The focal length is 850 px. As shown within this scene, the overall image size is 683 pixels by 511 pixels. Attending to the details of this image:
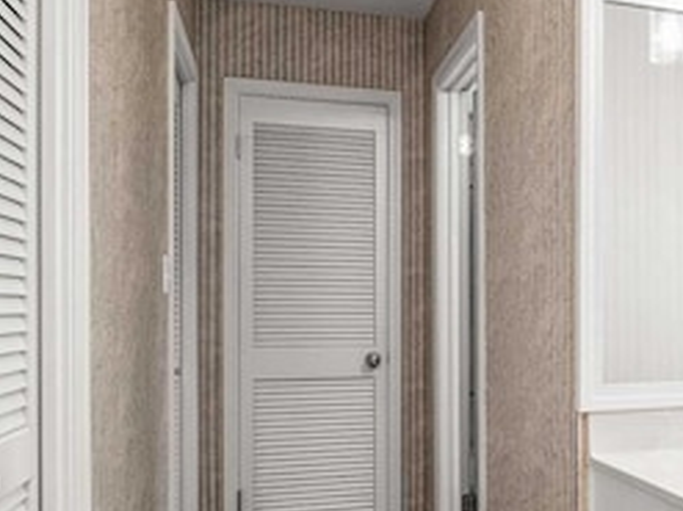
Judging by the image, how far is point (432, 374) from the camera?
370 centimetres

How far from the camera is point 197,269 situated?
3.71 metres

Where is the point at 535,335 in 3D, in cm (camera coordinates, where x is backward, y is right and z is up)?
(-220, 51, -21)

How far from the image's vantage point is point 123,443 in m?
2.02

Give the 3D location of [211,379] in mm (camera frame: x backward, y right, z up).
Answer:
(-3752, -508, -525)

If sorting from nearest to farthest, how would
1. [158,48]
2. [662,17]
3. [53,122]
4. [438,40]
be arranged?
[53,122] → [662,17] → [158,48] → [438,40]

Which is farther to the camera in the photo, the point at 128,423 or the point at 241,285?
the point at 241,285

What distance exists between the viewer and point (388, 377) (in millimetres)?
3815

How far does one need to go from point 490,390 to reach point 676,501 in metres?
1.25

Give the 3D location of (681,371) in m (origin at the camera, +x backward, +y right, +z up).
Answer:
(-1.91, 0.81, -0.28)

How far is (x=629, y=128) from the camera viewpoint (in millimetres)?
1952

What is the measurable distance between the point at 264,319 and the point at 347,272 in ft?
1.31

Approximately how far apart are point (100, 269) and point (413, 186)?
2193 millimetres

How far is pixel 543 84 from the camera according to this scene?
7.10 ft

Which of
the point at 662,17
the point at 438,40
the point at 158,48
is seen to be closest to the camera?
the point at 662,17

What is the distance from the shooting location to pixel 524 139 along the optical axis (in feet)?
7.68

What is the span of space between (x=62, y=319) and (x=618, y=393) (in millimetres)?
1132

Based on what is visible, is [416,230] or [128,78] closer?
[128,78]

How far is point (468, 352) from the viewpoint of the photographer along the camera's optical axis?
353cm

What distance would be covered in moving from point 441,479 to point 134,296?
1.76m

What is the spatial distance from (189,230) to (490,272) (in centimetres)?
142

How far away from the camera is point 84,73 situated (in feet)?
5.48

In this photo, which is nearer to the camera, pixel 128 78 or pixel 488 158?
pixel 128 78
